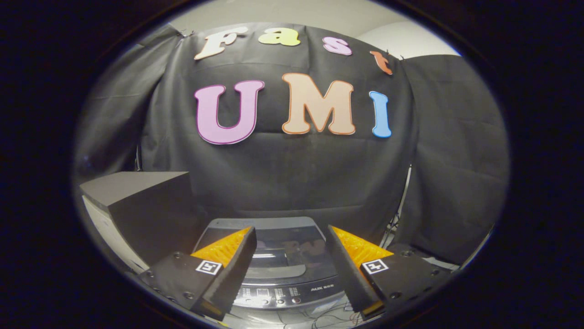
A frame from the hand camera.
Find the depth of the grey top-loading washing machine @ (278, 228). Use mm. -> 433 millimetres
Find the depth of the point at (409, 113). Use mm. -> 669 millimetres
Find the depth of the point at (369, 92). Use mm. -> 597 millimetres
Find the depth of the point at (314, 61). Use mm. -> 523 millimetres
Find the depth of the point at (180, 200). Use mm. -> 308 millimetres
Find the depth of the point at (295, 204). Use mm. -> 635 millimetres
